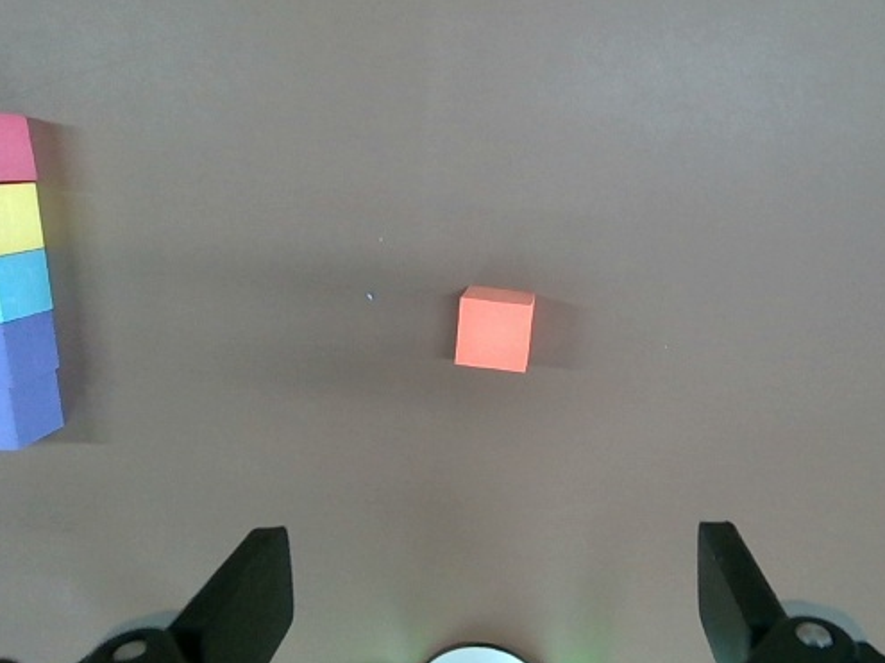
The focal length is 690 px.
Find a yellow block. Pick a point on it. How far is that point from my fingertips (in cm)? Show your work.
Where the fingertips would meet: at (495, 536), depth ≈ 16.4 cm
Yellow block: at (2, 211), depth ≈ 61.0 cm
Ahead = object depth − fingertip depth = 61.0 − 16.4 = 44.6 cm
Right of the fingertips ≈ -46.8 cm
Down from the fingertips ≈ -12.5 cm
Distance = √(ahead² + right² + down²) = √(44.6² + (-46.8)² + (-12.5)²) = 65.8 cm
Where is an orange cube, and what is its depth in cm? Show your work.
Position in the image: (494, 326)
Edge pixels: (490, 367), (498, 291)
Span in the image = √((498 − 490)² + (367 − 291)²) = 76 px
Actual span ≈ 6.7 cm
Depth = focal length × actual span / span in the image = 690 × 6.7 / 76 = 60.8 cm
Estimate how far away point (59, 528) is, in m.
0.715
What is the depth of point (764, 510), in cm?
67.6
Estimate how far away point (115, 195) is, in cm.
64.6
